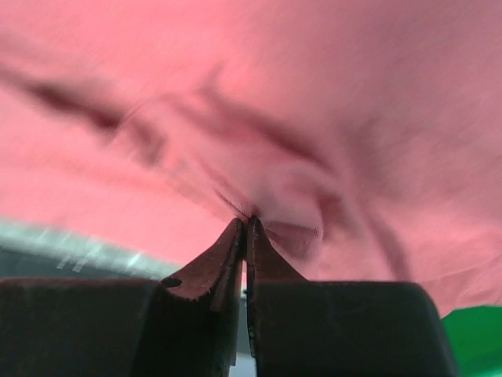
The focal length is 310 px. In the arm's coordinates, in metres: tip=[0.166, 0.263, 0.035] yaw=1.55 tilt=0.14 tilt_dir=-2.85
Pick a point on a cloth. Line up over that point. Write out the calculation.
Cloth: pixel (339, 121)
Going straight down, the gripper lands at: (247, 210)
Offset right in the picture ~ 0.037 m
Offset up in the picture ~ 0.053 m
Picture right, in the arm's axes = (cos(yaw), sin(yaw)) = (cos(1.55), sin(1.55)) = (0.021, 1.000)
Picture up, in the arm's axes = (-sin(yaw), cos(yaw)) = (-1.000, 0.021)
Move = offset right * picture right + offset up * picture up = 0.037 * (0.021, 1.000) + 0.053 * (-1.000, 0.021) = (-0.052, 0.038) m
New position = tip + move = (0.166, 0.263) + (-0.052, 0.038) = (0.114, 0.301) m
Length of the move = sqrt((-0.052)**2 + 0.038**2) = 0.064 m
Already lined up (within 0.02 m)? 0.064 >= 0.02, so no
